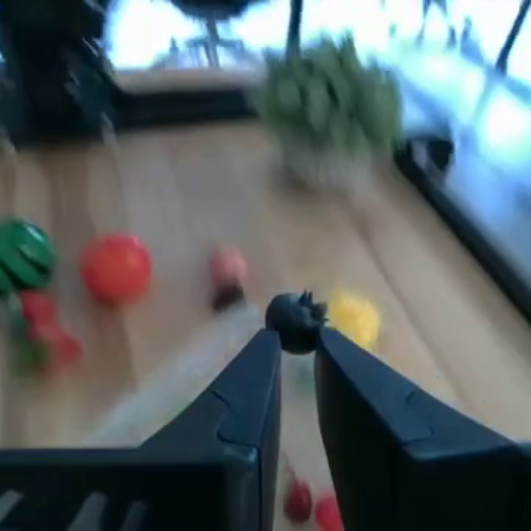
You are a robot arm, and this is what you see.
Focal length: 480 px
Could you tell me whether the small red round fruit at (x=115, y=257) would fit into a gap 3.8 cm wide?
no
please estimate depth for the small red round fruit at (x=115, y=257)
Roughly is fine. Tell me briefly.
Roughly 37 cm from the viewpoint.
